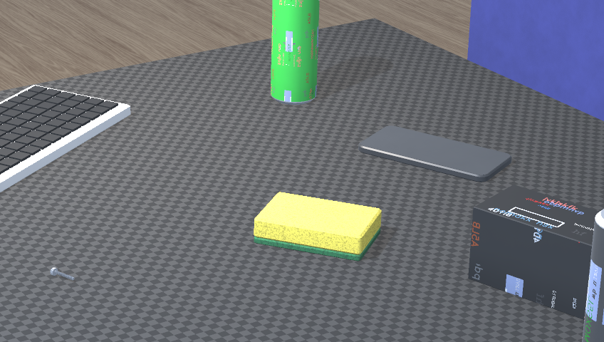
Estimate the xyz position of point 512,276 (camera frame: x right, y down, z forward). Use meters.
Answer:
(0.188, 0.094, 1.523)

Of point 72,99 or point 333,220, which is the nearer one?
point 333,220

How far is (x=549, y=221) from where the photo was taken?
1.501 meters

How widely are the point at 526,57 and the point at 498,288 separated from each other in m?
0.809

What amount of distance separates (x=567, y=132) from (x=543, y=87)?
0.384 m

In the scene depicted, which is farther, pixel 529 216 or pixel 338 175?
pixel 338 175

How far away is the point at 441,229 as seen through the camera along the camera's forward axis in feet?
5.420

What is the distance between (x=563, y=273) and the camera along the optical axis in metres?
1.487

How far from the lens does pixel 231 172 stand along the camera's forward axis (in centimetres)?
176.8

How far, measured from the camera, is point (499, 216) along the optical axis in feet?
4.960

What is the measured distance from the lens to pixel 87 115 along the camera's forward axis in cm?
185.7

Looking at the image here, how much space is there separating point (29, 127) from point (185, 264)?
0.340 m

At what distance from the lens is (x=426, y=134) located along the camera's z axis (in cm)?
185.8

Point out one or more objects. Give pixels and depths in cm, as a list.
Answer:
- sponge (318,226): 159.0 cm

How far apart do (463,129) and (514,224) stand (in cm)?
40.4

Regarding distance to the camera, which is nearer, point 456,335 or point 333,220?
point 456,335

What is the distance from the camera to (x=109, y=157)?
179.4 cm

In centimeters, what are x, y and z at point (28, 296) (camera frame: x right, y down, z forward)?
(-24.1, 11.0, 150.1)
